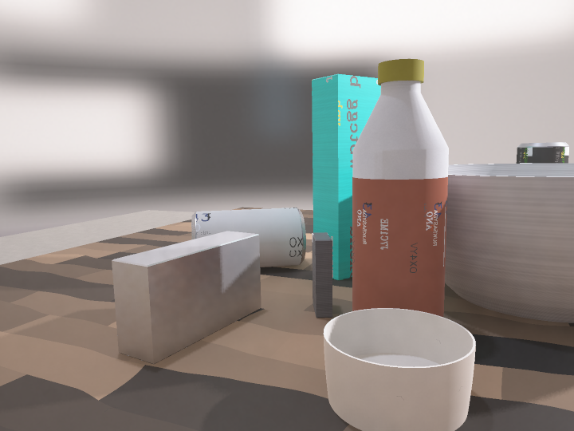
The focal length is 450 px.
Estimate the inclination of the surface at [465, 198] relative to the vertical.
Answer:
5°
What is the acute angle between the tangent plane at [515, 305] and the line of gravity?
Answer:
46°
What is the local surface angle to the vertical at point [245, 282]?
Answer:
0°
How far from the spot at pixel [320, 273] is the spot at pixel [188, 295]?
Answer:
4.1 inches
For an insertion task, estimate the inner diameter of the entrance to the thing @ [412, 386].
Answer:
2.9 inches
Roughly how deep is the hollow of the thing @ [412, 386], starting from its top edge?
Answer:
1.1 inches
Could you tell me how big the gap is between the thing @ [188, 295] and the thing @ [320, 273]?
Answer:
1.7 inches
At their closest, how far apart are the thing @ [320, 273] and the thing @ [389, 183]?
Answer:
0.8 inches
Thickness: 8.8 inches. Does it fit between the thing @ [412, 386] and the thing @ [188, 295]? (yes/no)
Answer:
no
